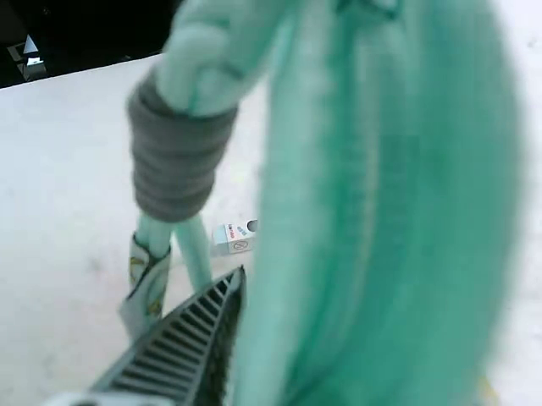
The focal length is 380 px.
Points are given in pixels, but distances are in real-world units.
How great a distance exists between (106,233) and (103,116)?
0.479 feet

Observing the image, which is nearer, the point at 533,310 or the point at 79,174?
the point at 533,310

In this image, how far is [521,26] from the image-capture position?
477mm

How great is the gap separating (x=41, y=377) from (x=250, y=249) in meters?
0.144

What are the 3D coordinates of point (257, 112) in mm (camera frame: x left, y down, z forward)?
(13, -90, 373)

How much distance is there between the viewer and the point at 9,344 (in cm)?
23.1

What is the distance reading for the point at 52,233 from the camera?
0.285 m

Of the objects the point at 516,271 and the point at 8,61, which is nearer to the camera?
the point at 516,271

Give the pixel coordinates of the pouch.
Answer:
(381, 211)

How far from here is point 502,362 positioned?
21.7cm

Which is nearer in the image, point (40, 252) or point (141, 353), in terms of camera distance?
point (141, 353)

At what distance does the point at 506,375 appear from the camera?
0.215 metres

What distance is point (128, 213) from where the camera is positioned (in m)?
0.296

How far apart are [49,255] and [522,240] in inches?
13.28

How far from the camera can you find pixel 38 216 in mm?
296

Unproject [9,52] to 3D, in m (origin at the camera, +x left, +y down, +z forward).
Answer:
(0.868, -0.506, 1.267)

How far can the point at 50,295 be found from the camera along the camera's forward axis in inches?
9.93

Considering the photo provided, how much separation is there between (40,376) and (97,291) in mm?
57
